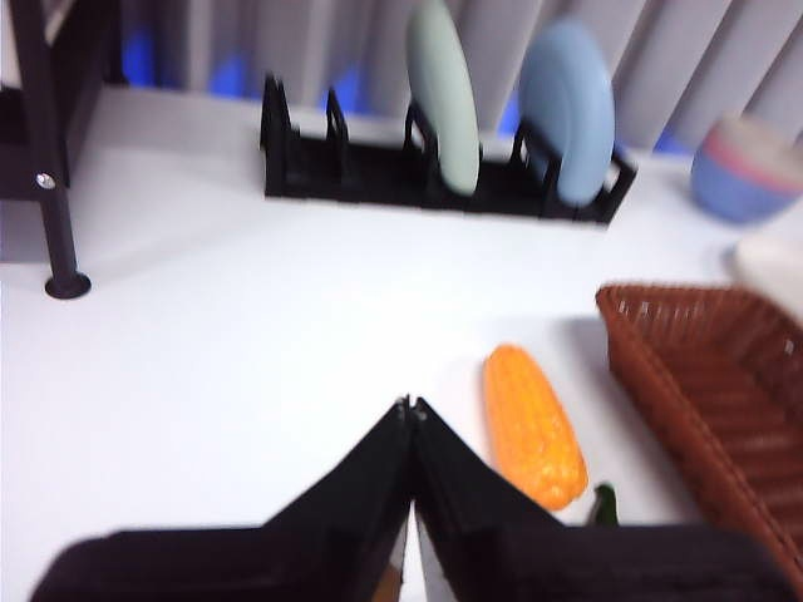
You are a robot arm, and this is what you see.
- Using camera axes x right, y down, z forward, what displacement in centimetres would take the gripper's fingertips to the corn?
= (7.6, 5.0, 21.9)
